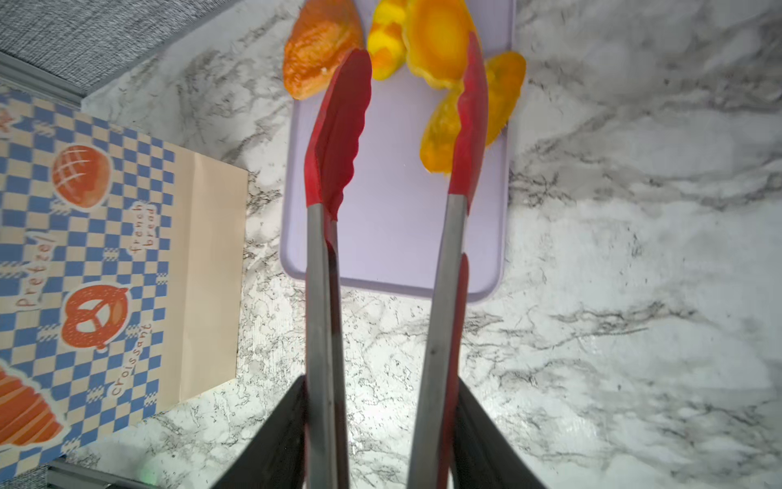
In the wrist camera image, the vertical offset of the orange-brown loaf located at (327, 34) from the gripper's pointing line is 142 mm up.
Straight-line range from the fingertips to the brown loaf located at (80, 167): 321 mm.
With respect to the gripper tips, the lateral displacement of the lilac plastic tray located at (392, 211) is 11 mm right.
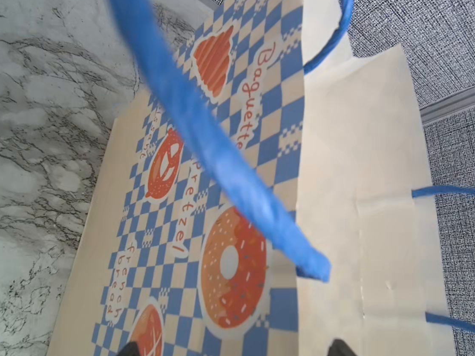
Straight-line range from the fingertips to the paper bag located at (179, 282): 51 mm.
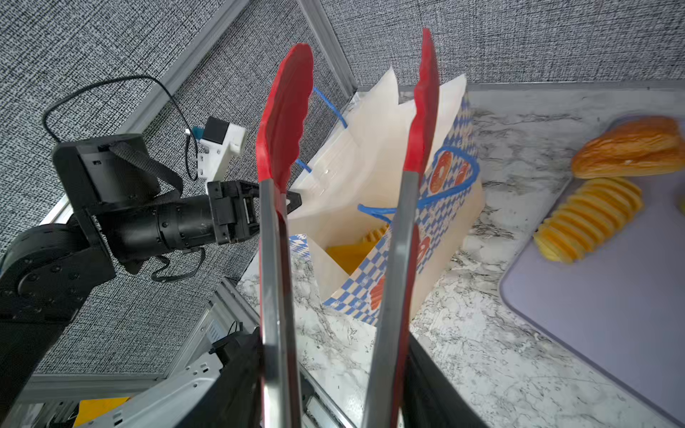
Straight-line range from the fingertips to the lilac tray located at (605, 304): 437 mm.
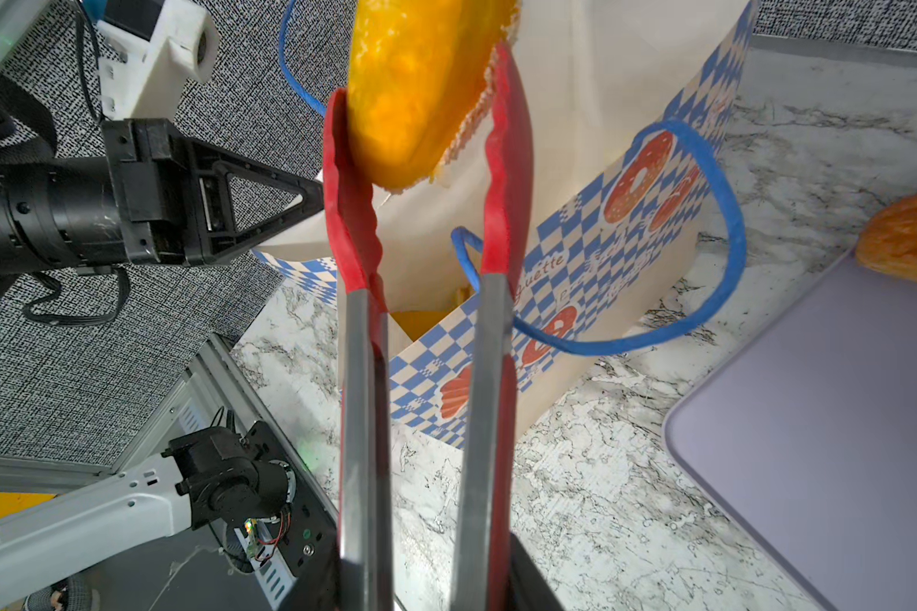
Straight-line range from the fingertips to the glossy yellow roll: 119 mm.
